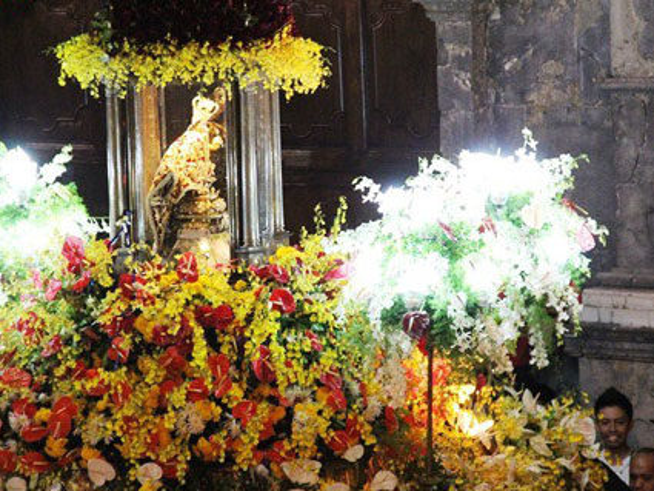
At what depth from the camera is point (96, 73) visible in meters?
10.4

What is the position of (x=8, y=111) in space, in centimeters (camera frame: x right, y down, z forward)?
(-218, -92, 1494)

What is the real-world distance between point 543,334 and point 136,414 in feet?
5.57

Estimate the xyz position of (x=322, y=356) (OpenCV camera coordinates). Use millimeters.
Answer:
(-19, 449, 8867)

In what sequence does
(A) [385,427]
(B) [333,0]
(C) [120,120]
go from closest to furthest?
1. (A) [385,427]
2. (C) [120,120]
3. (B) [333,0]

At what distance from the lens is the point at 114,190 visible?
34.9 ft

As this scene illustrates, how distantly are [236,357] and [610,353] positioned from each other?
3.04 m

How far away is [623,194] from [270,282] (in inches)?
109

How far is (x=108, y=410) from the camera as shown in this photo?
8859 millimetres

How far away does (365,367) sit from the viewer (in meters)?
8.91

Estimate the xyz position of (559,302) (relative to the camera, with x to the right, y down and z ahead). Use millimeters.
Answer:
(951, 233, 8946)

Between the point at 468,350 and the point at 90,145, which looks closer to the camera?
the point at 468,350

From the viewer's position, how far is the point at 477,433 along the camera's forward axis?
8.95 meters

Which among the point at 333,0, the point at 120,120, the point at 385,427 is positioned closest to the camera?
the point at 385,427

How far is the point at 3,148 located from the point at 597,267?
357 cm

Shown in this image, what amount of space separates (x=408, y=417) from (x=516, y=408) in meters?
0.49

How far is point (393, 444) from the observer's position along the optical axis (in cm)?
886

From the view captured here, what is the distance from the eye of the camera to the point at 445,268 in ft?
28.8

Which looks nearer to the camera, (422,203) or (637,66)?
(422,203)

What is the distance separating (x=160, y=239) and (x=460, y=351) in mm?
2076

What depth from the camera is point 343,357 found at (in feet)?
29.3

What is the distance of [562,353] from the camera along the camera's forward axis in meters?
11.7

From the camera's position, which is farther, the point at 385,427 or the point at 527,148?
the point at 527,148
